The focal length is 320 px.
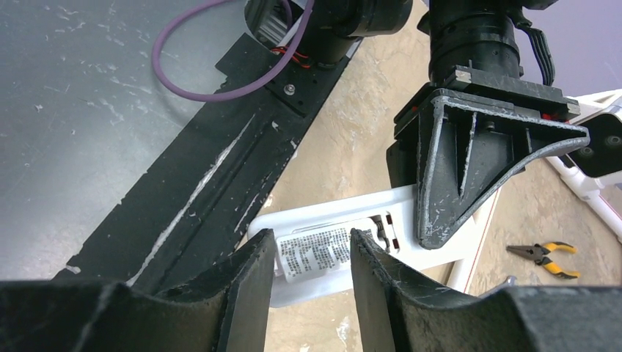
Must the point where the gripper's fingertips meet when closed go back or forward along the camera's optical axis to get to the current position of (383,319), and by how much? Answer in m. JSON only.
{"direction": "back", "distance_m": 0.076}

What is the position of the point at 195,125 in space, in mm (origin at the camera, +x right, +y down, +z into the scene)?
(-124, -57, 325)

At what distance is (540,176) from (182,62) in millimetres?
613

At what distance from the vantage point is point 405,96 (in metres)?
0.475

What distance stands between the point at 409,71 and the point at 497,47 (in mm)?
304

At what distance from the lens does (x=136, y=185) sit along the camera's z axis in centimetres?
28.5

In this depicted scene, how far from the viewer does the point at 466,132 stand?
177 millimetres

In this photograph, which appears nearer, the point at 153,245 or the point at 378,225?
the point at 378,225

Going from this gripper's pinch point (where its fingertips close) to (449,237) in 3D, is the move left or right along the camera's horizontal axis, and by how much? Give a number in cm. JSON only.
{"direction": "right", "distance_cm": 7.3}

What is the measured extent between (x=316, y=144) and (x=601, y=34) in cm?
52.4

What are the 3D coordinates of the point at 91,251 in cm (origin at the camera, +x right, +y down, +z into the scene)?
(-18.4, 5.8, 25.7)

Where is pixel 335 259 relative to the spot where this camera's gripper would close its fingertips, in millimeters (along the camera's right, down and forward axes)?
(12, 14, 12)

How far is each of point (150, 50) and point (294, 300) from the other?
0.989 ft

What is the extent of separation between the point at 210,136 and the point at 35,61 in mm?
159

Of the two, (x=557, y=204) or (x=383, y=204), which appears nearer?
(x=383, y=204)

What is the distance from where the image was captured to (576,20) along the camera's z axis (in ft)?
1.690

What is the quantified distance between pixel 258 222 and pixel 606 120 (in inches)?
9.07

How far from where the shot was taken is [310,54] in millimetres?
393

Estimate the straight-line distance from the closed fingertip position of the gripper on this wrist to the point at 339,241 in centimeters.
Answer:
2.2

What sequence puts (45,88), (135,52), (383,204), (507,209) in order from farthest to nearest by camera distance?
1. (507,209)
2. (135,52)
3. (45,88)
4. (383,204)

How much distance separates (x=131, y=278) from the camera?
0.868ft

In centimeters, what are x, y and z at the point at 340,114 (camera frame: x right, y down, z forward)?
(3.1, -8.6, 41.2)

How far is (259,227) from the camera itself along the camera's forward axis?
166 millimetres

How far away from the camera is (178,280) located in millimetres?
281

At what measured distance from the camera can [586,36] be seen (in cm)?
52.6

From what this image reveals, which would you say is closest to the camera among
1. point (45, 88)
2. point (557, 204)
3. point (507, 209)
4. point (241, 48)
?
point (45, 88)
